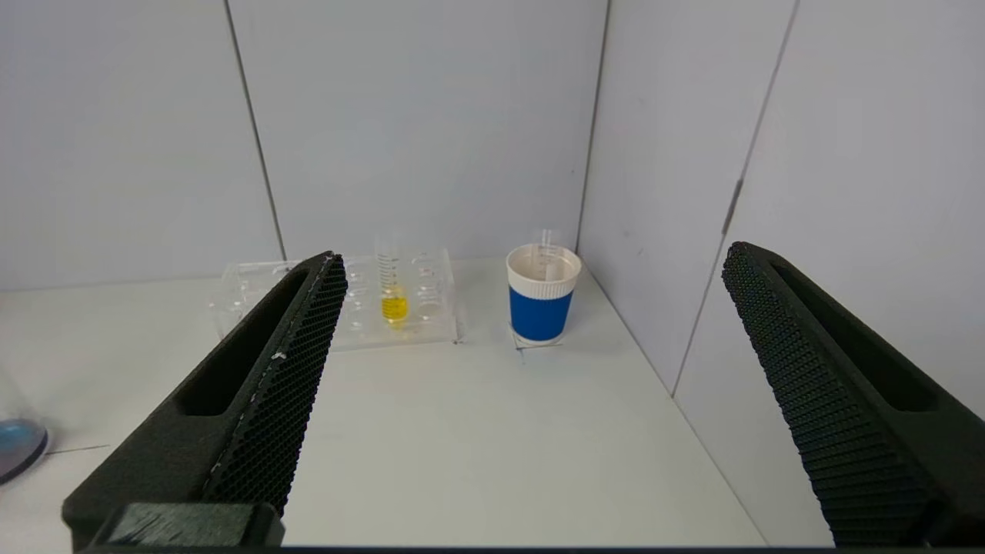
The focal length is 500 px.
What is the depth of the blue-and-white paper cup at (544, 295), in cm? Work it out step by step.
Physical size ≈ 6.3 cm
Endpoints: (509, 292), (571, 298)
Apparent size = √((571 - 509)² + (298 - 292)²) = 62 px
Distance from the camera = focal length × physical size / apparent size = 500 × 6.3 / 62 = 50.8 cm
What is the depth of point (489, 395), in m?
0.48
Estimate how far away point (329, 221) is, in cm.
63.1
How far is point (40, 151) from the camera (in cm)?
52.5
